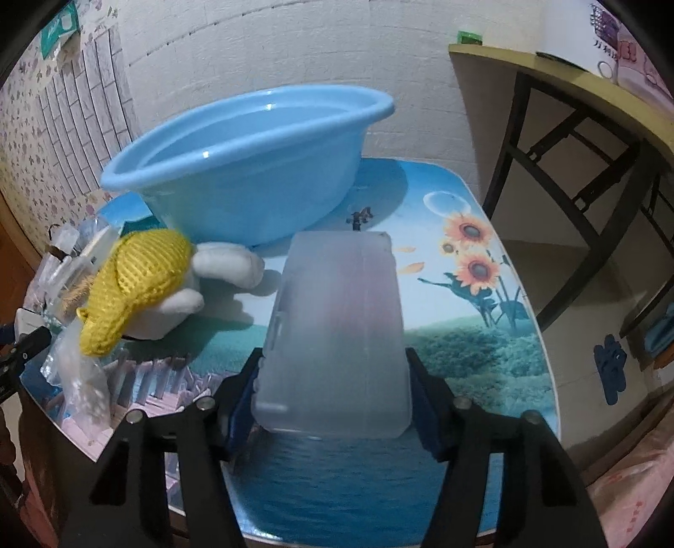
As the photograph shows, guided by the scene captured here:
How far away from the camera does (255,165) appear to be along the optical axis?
12.1 cm

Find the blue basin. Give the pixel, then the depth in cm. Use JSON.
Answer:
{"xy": [253, 177], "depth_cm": 12.9}

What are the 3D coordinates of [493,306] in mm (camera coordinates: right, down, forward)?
(105, 15, 148)

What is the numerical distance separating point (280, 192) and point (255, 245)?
0.058 m

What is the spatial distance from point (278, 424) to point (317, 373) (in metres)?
0.025

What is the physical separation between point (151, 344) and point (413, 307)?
0.175m

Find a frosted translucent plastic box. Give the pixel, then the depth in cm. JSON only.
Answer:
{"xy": [337, 333], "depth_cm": 10.6}

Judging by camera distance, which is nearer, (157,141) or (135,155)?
(135,155)

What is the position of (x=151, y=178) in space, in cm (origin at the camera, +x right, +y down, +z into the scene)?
(-9.0, -5.3, 9.6)

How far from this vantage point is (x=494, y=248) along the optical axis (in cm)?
18.4

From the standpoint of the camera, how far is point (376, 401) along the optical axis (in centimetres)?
8.3

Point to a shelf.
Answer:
(569,84)

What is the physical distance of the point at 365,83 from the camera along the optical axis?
0.496m

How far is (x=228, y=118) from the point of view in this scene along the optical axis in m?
0.255

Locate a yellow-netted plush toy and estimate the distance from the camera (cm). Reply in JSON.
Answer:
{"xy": [135, 287], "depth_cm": 9.5}

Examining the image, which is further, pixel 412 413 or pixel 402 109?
pixel 402 109

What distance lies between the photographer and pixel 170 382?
0.407 feet

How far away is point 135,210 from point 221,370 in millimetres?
306

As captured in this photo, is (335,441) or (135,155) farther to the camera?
(135,155)

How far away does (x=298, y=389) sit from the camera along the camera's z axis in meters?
0.086

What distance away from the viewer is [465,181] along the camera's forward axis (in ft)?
2.283
